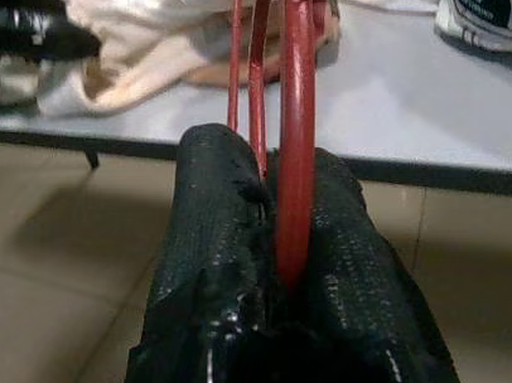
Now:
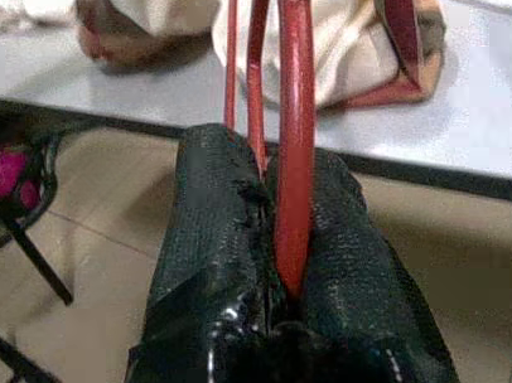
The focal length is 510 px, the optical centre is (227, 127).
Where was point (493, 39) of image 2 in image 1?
[361, 33]
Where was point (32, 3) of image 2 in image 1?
out of view
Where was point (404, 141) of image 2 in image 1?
hidden
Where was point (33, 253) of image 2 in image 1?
out of view
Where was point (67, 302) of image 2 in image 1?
out of view
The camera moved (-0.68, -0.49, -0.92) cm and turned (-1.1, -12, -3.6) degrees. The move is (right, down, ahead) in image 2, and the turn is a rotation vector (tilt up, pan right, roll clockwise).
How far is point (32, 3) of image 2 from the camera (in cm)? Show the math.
Match in image 1: out of view, so can't triangulate
Estimated depth ≈ 63.2 cm
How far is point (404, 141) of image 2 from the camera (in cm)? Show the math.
Match in image 1: hidden, so can't triangulate
Estimated depth ≈ 26.1 cm
